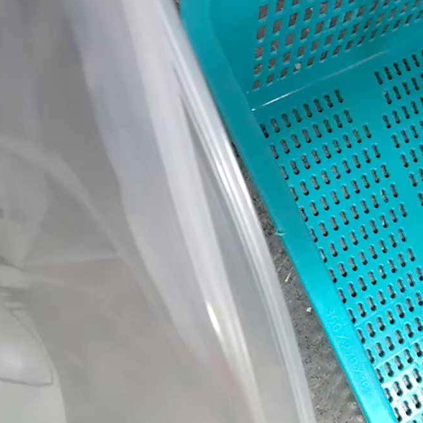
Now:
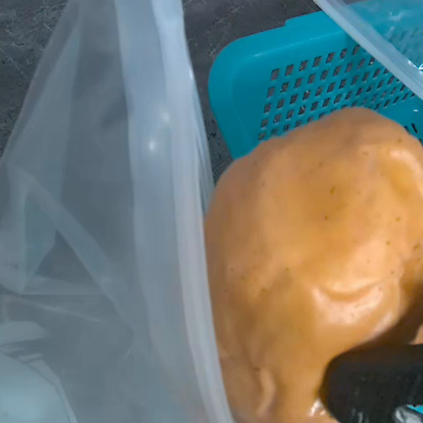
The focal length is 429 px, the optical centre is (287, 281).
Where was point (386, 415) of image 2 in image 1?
moved
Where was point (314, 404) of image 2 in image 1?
moved
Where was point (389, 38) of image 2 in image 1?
out of view
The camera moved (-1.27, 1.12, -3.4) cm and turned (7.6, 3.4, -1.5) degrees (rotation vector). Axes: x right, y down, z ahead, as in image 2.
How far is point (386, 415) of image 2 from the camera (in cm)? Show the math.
Same point in image 1: it moved, so can't triangulate
Depth by eye ~ 9.8 cm
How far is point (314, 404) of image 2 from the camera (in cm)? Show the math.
Same point in image 1: it moved, so can't triangulate
Depth by eye ~ 10.5 cm
